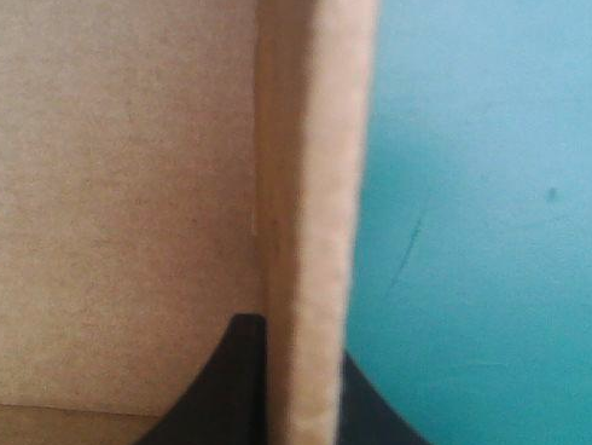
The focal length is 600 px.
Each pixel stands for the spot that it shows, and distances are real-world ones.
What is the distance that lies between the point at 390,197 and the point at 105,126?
0.254 ft

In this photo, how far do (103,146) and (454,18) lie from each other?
0.309 ft

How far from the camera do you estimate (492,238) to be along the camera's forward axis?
6.51 inches

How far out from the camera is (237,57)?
14.3 cm

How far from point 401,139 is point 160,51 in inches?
2.58

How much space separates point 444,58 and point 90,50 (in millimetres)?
88

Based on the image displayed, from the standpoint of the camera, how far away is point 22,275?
6.46 inches

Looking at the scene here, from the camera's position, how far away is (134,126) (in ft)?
0.496

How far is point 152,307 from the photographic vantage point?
167 millimetres

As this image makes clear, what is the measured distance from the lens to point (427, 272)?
0.554 ft

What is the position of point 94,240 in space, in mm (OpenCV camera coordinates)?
(-55, 5, 161)

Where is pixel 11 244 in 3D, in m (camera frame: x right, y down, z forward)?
(-0.078, 0.006, 0.162)

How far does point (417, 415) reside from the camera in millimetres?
183

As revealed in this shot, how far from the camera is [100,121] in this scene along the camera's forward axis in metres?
0.151

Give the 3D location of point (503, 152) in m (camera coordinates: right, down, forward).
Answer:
(0.054, -0.018, 0.158)

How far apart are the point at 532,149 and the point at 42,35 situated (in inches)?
4.99

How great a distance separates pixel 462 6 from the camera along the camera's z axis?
0.477 feet

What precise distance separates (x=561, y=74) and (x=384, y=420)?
0.107m
